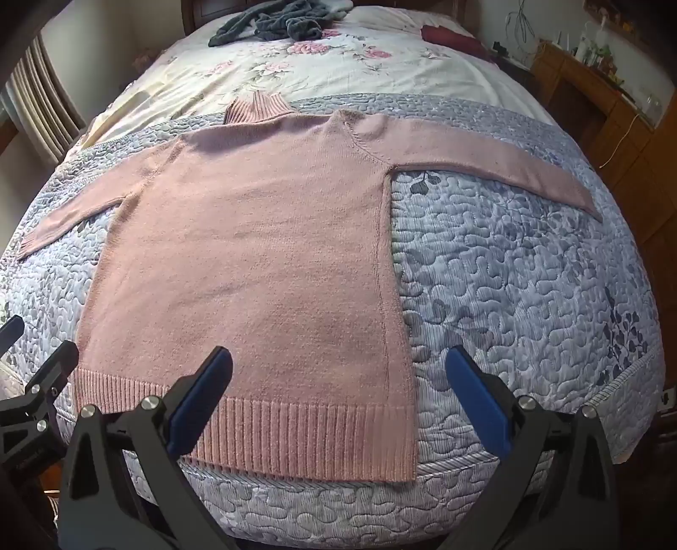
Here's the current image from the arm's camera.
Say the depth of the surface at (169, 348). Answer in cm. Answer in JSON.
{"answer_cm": 23.1}
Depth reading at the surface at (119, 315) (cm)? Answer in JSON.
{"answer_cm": 24.2}
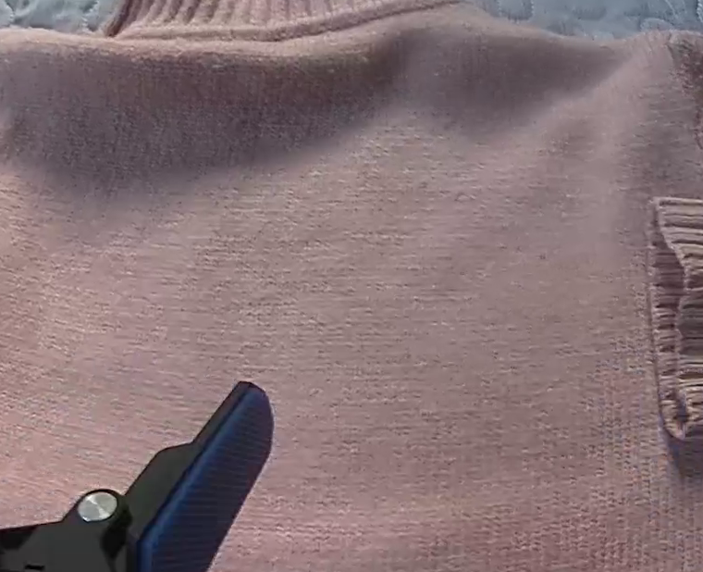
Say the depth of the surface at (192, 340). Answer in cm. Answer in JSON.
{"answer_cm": 18.3}
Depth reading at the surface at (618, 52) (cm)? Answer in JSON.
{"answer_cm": 20.5}
